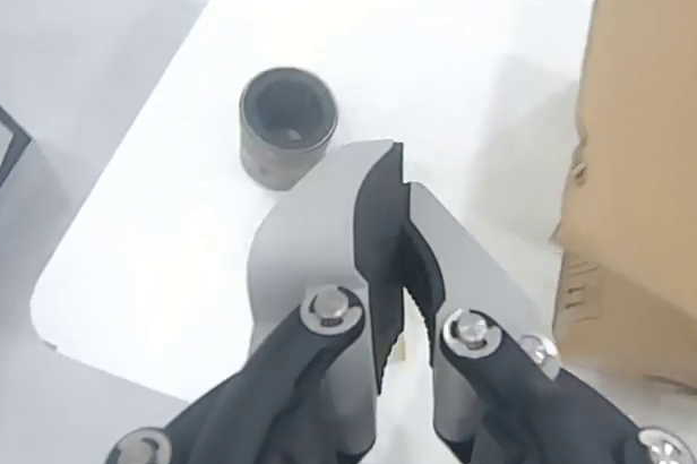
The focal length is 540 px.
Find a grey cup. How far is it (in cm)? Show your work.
Pixel: (287, 129)
Edge pixels: (239, 129), (335, 129)
Size in pixels = 335 - 239 = 96 px
Physical size ≈ 4.9 cm
Depth = focal length × physical size / size in pixels = 540 × 4.9 / 96 = 27.6 cm
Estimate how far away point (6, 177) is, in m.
0.83
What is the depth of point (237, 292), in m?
0.32
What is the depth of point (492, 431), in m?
0.09
